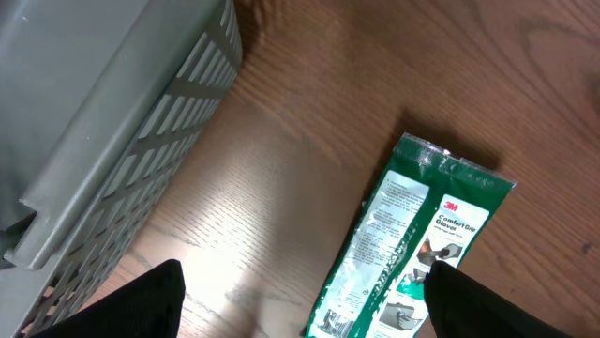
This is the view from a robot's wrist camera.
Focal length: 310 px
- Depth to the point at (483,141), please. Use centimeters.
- Looks like 37.1 cm.
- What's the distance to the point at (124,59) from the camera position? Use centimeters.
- Close to 13.5 cm.
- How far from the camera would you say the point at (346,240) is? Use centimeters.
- Looks like 38.7 cm.
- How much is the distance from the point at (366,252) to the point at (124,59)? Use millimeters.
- It comes to 313 mm.
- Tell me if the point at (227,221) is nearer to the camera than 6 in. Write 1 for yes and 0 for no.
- 0
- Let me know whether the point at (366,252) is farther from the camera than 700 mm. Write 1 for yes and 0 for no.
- 0
